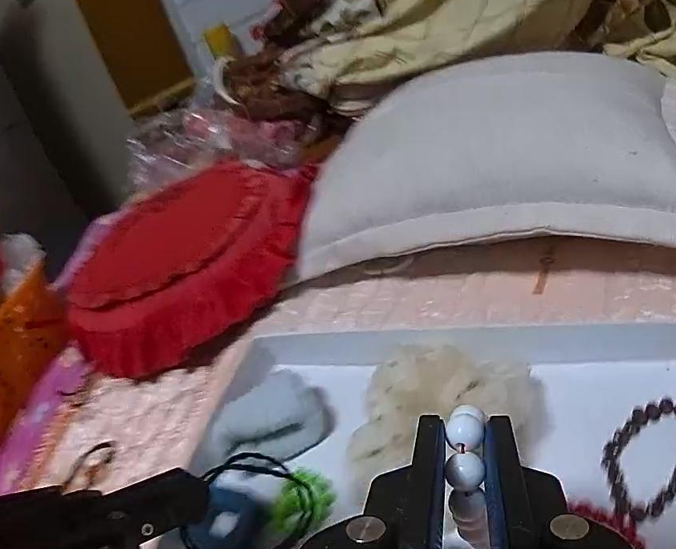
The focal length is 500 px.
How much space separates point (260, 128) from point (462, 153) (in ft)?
1.982

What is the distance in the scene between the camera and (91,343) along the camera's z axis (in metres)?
0.530

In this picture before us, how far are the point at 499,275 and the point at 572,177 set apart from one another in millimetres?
107

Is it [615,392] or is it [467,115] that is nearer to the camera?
[615,392]

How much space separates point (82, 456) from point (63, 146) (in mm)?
1523

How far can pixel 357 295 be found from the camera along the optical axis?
1.465ft

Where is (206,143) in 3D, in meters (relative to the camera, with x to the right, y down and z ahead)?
(-0.276, -0.265, 0.967)

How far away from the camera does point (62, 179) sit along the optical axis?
1.404 meters

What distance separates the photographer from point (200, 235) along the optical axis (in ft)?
1.589

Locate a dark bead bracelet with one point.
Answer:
[653, 459]

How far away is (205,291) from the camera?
1.443 feet

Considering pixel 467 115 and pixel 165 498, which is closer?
pixel 165 498

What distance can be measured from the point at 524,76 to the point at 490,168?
124 mm

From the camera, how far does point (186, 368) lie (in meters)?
0.464

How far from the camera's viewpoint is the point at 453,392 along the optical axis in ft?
0.909

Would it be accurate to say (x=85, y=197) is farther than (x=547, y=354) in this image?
Yes

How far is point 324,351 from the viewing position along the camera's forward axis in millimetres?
378

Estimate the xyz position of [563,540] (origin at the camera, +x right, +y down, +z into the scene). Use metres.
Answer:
(0.035, 0.044, 0.066)
